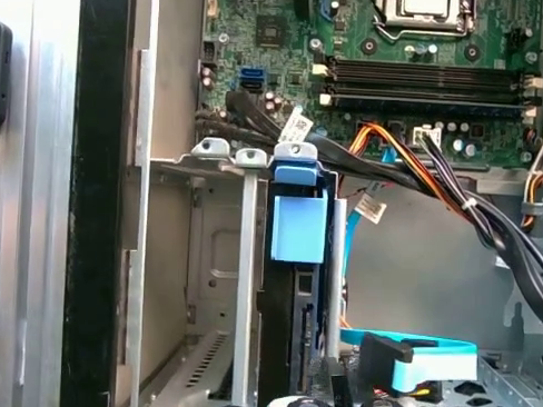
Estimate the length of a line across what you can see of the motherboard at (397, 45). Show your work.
Physical size ≈ 24.2 cm
Endpoints: (205, 37), (540, 51)
Size in pixels = sqrt((540 - 205)^2 + (51 - 37)^2) = 335 px
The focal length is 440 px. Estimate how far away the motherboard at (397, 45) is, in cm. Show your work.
Depth = focal length * physical size / size in pixels = 440 * 24.2 / 335 = 31.8 cm
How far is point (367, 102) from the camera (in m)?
0.294
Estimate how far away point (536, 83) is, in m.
0.298
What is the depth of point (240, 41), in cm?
31.5
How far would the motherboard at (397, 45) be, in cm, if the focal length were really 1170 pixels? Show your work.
Depth = focal length * physical size / size in pixels = 1170 * 24.2 / 335 = 84.5 cm
